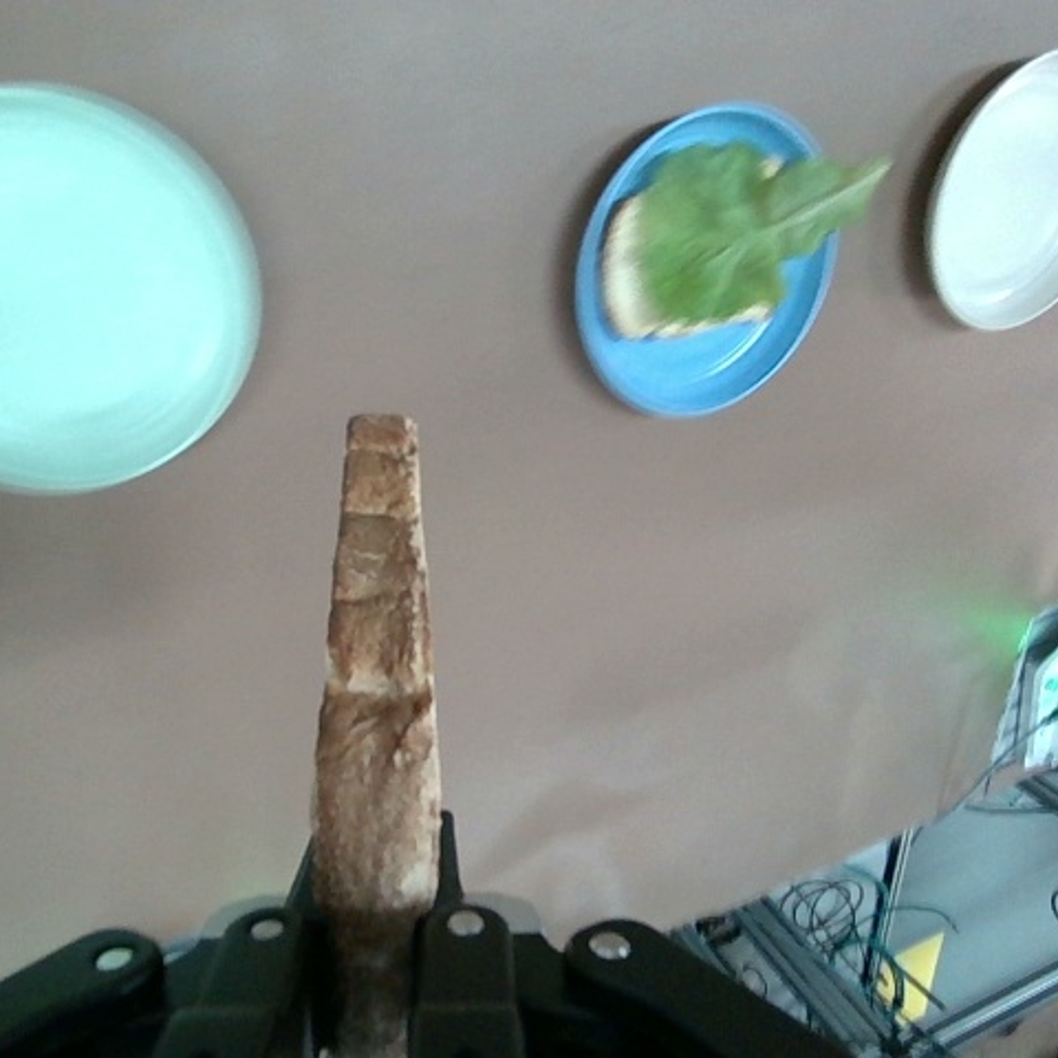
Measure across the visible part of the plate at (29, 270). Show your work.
Physical size: about 20.1 cm
Edges: (31, 84), (31, 490)
Size in pixels = 490 - 84 = 406 px
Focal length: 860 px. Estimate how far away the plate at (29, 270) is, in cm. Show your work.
Depth = focal length * physical size / size in pixels = 860 * 20.1 / 406 = 42.6 cm
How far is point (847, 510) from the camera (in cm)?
74.1
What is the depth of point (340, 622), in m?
0.135
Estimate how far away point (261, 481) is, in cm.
53.6
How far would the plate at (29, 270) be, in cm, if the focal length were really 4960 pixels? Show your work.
Depth = focal length * physical size / size in pixels = 4960 * 20.1 / 406 = 245.6 cm
